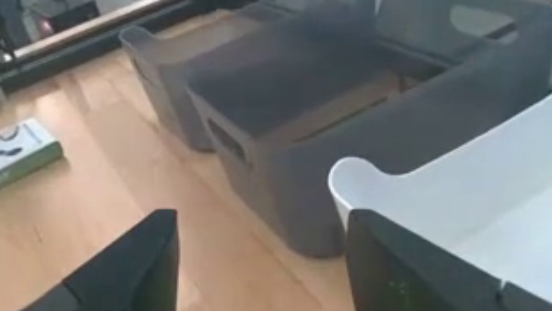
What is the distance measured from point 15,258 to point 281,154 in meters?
0.215

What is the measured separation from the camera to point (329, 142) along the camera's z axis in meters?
0.283

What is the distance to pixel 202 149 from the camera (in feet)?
1.471

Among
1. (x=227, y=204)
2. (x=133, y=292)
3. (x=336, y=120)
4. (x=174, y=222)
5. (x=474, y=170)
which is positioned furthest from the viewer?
(x=336, y=120)

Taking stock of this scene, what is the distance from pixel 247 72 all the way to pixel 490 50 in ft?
0.607

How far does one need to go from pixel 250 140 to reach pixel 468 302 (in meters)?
0.235

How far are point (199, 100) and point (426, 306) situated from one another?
292mm

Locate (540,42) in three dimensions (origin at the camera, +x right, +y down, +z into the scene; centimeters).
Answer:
(14.0, -6.1, 32.3)

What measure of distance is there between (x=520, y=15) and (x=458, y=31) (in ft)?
0.178

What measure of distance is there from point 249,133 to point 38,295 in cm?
16.7

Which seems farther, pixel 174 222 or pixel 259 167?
pixel 259 167

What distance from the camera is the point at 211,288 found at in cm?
31.7

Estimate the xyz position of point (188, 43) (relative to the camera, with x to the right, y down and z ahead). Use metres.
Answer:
(-0.079, -0.099, 0.510)

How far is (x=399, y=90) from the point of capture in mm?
469

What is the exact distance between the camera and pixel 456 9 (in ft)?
1.340

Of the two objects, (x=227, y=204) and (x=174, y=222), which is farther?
(x=227, y=204)

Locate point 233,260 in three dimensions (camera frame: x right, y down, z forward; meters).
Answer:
(-0.025, 0.060, 0.333)

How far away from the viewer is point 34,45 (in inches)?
29.08

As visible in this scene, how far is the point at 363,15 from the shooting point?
47.5 centimetres

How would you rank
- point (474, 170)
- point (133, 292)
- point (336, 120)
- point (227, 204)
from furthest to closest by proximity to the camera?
1. point (336, 120)
2. point (227, 204)
3. point (474, 170)
4. point (133, 292)

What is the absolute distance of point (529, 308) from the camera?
0.071 meters

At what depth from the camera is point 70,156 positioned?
1.620 feet
